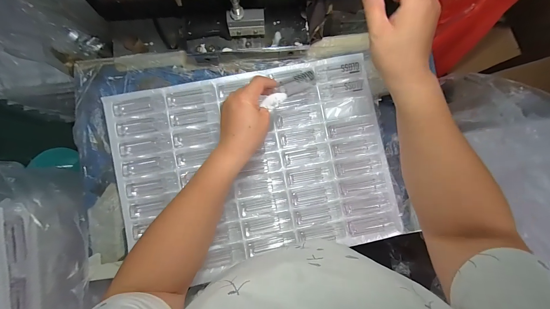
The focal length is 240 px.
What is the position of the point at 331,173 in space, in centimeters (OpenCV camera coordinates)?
(9.8, 3.4, 41.8)

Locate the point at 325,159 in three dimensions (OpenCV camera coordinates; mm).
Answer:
(88, 9, 419)

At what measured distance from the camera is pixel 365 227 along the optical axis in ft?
1.367

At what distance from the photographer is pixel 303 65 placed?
432 mm

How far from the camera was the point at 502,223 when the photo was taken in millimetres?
258

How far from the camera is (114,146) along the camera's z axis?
39.9cm

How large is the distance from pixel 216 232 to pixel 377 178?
0.968 ft

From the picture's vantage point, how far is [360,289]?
8.08 inches

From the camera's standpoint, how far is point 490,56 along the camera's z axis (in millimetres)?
659

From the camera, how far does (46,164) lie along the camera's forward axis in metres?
1.110

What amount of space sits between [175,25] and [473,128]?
73.3 cm

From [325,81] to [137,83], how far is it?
0.332 m

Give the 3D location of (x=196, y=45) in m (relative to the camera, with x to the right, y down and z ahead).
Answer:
(-0.126, -0.175, 0.384)

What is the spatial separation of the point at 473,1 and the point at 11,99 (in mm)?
1317

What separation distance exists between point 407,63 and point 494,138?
501mm

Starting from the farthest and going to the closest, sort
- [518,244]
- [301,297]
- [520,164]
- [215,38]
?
[520,164], [215,38], [518,244], [301,297]

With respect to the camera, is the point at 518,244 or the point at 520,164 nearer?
the point at 518,244

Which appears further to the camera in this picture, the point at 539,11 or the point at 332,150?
the point at 539,11

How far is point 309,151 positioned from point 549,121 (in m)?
0.605

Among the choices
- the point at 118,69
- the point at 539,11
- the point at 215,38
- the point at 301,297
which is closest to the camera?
the point at 301,297

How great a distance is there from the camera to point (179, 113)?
413 mm

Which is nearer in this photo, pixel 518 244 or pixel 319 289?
pixel 319 289

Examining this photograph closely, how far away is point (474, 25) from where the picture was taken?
502 mm
